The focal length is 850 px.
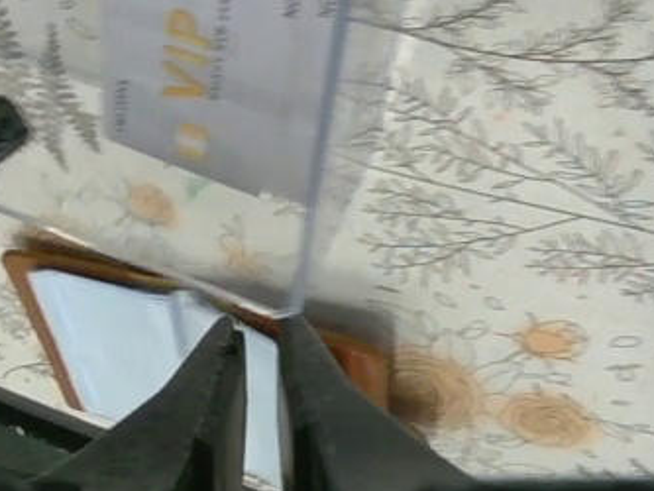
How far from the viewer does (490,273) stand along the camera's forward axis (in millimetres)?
262

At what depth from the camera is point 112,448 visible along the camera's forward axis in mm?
90

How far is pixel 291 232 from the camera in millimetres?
278

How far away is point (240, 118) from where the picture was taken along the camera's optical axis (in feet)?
0.722

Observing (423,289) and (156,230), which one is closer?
(423,289)

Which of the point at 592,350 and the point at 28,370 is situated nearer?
the point at 592,350

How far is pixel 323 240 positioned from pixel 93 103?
0.087m

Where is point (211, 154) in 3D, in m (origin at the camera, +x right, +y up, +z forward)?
(-0.032, 0.025, 0.232)

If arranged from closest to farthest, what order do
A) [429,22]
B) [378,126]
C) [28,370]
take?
[429,22] → [378,126] → [28,370]

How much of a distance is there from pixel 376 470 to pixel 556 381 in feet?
0.690

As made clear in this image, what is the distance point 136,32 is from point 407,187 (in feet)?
0.294

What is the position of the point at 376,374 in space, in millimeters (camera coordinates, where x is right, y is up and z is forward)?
(16, -45, 300)

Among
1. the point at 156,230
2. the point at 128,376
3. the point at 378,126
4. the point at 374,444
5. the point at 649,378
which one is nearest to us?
the point at 374,444

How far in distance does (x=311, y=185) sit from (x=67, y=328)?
15.5cm

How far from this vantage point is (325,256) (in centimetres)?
28.0

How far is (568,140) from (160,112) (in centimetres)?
10.8

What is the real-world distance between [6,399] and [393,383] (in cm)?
22.3

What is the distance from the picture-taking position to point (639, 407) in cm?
27.7

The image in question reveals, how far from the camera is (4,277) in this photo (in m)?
0.353

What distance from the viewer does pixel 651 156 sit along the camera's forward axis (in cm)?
21.9

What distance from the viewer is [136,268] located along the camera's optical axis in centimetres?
31.8

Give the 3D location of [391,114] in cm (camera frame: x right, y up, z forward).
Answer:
(1.7, 3.6, 23.6)

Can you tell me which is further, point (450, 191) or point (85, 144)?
point (85, 144)
